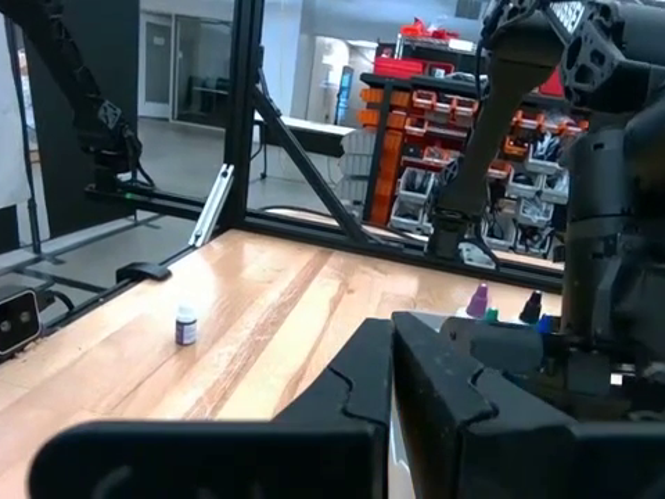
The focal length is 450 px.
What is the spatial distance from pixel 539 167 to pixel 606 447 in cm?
228.5

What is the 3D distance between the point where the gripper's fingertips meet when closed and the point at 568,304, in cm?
17.2

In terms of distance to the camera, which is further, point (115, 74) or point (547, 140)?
point (115, 74)

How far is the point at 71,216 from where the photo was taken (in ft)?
8.739

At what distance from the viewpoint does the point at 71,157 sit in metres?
2.551

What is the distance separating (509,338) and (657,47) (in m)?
0.170

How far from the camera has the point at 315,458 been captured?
34 mm

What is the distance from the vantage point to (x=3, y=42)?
79.72 inches

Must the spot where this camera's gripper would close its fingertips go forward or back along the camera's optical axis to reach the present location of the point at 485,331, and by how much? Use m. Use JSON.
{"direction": "forward", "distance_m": 0.098}

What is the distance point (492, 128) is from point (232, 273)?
1.263ft

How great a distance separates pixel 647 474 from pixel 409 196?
2.385 meters

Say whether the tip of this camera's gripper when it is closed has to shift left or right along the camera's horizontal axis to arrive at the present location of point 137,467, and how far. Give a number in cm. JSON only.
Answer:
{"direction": "left", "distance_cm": 2.9}

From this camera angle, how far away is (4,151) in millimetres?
2149

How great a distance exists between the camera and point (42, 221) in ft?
8.085

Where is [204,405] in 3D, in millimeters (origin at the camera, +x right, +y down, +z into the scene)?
(-101, 123, 355)

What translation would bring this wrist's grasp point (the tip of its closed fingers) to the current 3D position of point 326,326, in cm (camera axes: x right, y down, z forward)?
(-2.1, 6.7, 39.2)

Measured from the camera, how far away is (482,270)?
0.704m

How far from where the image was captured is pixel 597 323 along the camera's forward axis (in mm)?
216

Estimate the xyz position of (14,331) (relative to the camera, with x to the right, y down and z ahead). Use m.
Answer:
(-0.262, 0.068, 0.375)

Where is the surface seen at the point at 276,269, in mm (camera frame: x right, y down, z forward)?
(-78, 28, 631)

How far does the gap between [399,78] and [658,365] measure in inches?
95.75

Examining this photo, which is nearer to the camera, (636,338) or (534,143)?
(636,338)

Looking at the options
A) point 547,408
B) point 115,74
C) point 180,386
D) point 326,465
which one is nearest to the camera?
point 326,465

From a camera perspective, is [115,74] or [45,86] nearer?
[45,86]

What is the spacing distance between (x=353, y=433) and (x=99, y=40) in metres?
3.059

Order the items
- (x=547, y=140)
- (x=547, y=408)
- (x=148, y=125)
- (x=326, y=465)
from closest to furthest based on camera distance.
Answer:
1. (x=326, y=465)
2. (x=547, y=408)
3. (x=547, y=140)
4. (x=148, y=125)

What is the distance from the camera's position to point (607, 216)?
222 millimetres
